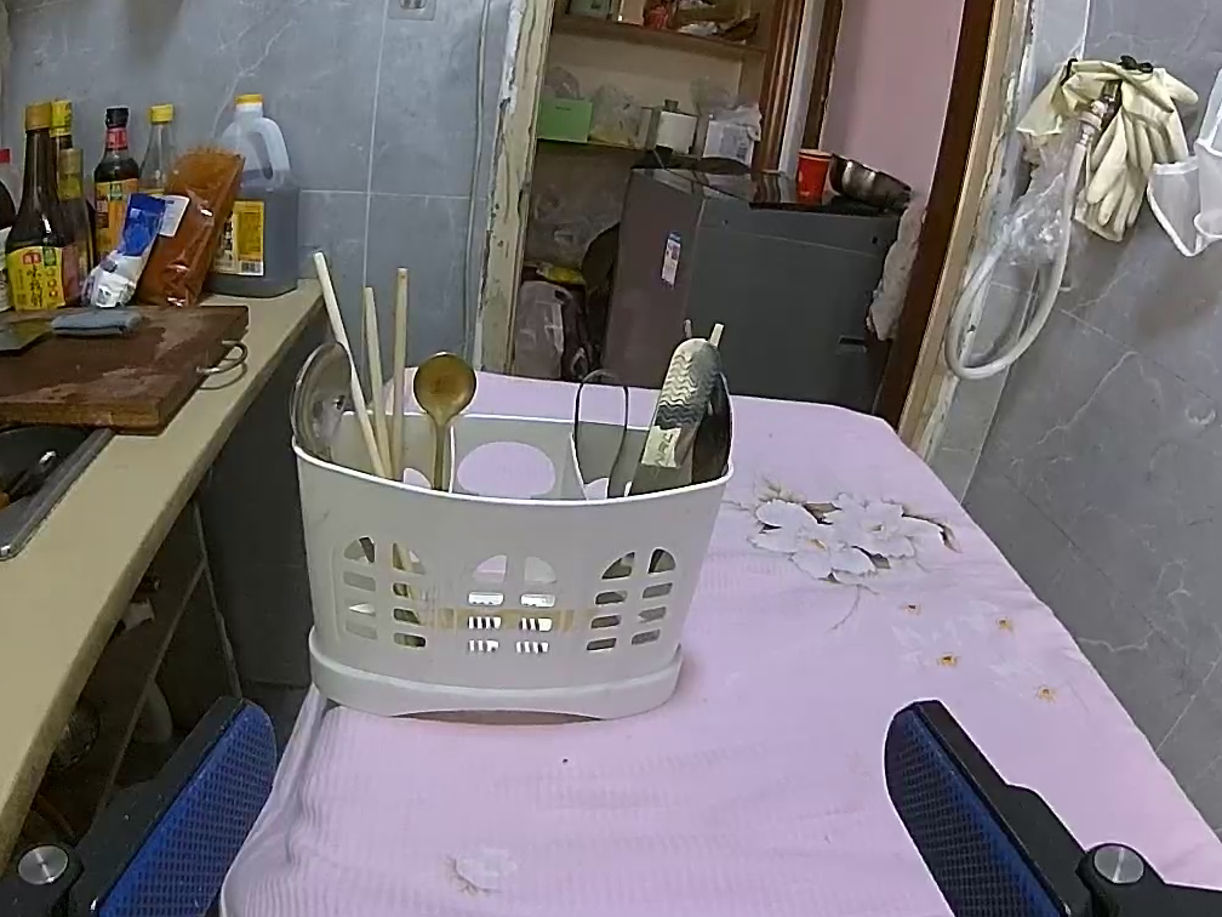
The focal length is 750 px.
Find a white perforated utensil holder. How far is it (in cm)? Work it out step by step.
Location: (555, 598)
Edge pixels: (309, 562), (700, 569)
Span in the image = sqrt((700 - 309)^2 + (569 - 562)^2) = 391 px
Real span: about 17.2 cm
Distance = focal length * real span / span in the image = 750 * 17.2 / 391 = 33.0 cm
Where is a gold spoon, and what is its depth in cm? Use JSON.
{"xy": [447, 385], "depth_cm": 33.0}
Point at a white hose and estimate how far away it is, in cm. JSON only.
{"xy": [1006, 357], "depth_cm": 100.4}
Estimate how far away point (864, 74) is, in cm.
159.2
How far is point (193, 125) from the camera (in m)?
0.787
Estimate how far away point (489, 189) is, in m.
0.906
